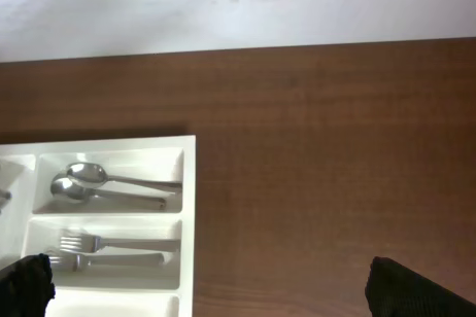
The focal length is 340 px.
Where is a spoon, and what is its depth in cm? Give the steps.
Pixel: (86, 172)
Edges: (66, 169), (174, 193)
Apparent size = sqrt((174 - 66)^2 + (193 - 169)^2) = 111 px
Real size ≈ 18.1 cm
Distance = focal length * real size / apparent size = 340 * 18.1 / 111 = 55.4 cm
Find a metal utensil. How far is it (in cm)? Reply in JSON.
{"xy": [67, 261], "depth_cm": 52.0}
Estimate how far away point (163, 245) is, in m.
0.503
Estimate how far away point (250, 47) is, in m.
0.591
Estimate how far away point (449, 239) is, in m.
0.445
